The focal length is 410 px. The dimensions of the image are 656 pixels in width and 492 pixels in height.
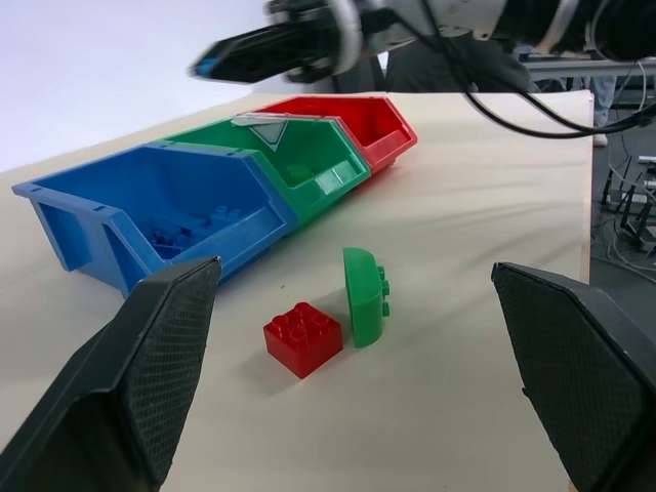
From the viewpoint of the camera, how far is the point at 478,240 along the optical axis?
1.019 feet

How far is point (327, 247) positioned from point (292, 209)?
4.7 cm

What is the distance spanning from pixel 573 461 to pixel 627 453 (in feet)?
0.04

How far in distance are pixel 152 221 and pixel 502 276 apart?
33.7cm

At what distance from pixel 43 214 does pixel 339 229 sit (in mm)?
229

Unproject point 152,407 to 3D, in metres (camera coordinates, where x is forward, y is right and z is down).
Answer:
(0.065, -0.028, 0.027)

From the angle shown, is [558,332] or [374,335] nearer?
[558,332]

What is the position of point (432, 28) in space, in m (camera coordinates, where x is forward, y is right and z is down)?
(0.302, 0.079, -0.164)

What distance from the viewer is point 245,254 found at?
26.6 cm

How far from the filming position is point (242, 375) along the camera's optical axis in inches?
8.52

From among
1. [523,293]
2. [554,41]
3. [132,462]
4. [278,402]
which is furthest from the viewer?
[554,41]

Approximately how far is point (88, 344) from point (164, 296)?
1.4 centimetres

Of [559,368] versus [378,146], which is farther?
[378,146]

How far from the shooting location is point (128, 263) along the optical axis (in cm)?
26.5

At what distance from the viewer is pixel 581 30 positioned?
288mm

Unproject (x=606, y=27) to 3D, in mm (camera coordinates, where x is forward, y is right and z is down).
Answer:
(276, 194, -151)

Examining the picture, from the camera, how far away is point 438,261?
29.0 cm

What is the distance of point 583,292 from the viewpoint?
73mm

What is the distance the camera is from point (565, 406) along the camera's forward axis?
7.1 centimetres

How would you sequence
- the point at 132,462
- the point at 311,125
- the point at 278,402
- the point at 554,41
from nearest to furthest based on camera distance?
1. the point at 132,462
2. the point at 278,402
3. the point at 554,41
4. the point at 311,125

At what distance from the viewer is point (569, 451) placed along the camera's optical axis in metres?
0.07

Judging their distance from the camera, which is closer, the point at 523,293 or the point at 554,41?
the point at 523,293

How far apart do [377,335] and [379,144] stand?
0.26 m
